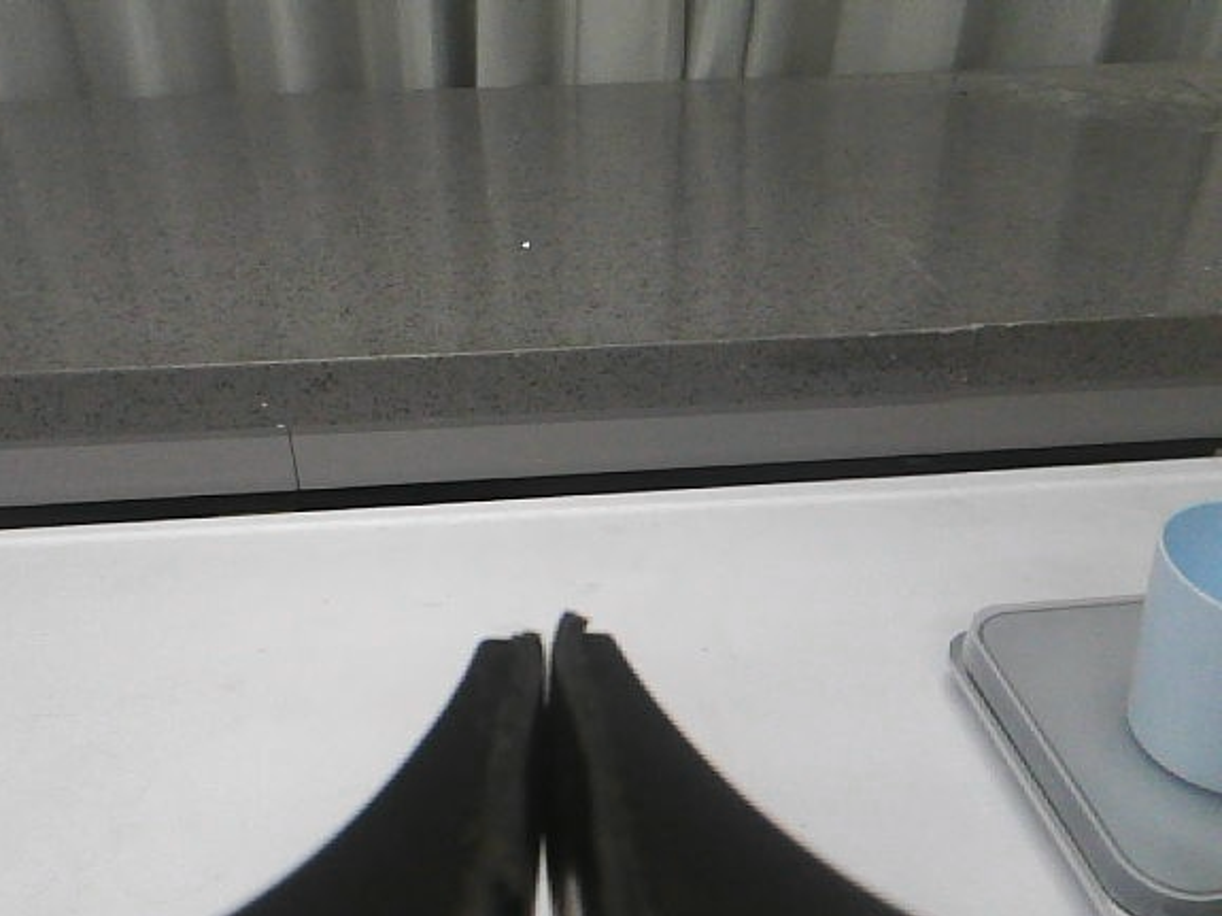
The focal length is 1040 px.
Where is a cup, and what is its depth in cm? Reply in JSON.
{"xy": [1184, 676], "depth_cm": 35.5}
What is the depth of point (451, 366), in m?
0.553
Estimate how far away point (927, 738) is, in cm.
44.3
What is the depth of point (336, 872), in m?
0.072
